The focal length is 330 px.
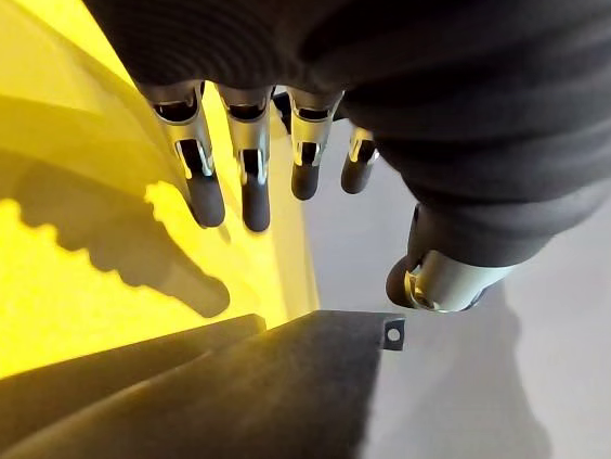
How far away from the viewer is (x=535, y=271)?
537 millimetres

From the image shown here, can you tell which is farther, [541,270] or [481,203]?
[541,270]

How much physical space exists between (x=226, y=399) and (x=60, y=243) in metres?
0.051

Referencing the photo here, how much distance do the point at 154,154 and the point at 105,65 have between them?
0.034 meters

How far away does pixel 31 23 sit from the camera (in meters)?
0.079

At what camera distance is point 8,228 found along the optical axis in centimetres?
6.6

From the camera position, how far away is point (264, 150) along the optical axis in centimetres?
13.3

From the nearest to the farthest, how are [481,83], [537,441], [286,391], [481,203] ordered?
[481,83] → [481,203] → [286,391] → [537,441]

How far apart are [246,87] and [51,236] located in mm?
54

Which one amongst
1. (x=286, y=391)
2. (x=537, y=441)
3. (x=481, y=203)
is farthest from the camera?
(x=537, y=441)

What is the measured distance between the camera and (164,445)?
0.054m

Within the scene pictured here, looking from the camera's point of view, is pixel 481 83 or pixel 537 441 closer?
pixel 481 83

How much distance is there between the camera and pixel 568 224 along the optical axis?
6.8cm

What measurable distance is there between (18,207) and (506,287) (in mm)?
637

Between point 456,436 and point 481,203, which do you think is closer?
point 481,203

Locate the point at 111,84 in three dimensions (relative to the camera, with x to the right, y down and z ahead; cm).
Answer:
(-7.3, -5.5, 13.0)

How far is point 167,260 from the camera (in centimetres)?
11.4

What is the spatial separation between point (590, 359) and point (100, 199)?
2.230ft

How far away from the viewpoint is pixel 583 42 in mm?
35

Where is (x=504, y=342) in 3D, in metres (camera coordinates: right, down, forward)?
(0.339, 0.192, 0.536)

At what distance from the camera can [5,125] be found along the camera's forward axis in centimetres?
7.3

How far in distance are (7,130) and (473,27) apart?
8.9cm

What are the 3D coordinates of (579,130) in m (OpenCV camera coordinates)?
(0.037, -0.013, 0.043)
